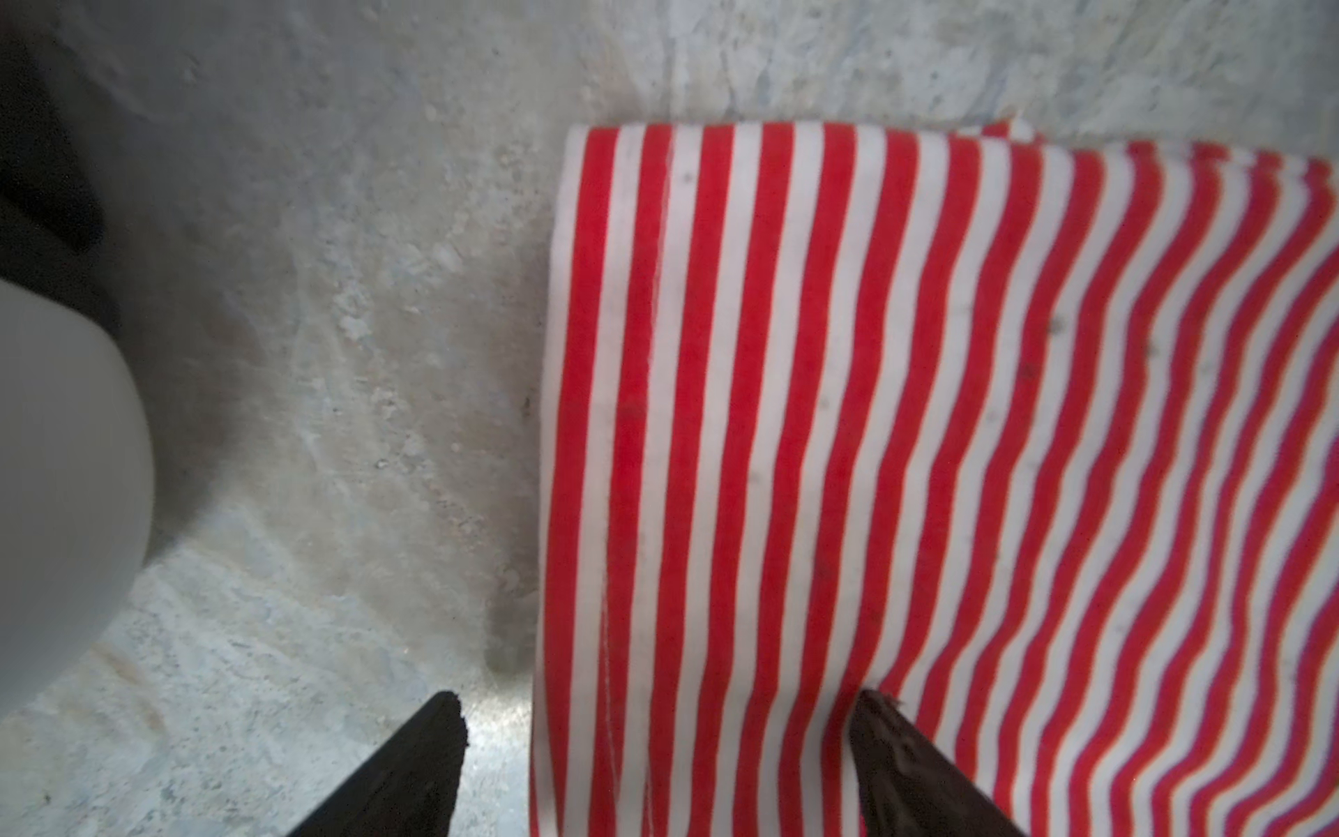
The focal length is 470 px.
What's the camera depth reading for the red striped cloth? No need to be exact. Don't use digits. nine centimetres
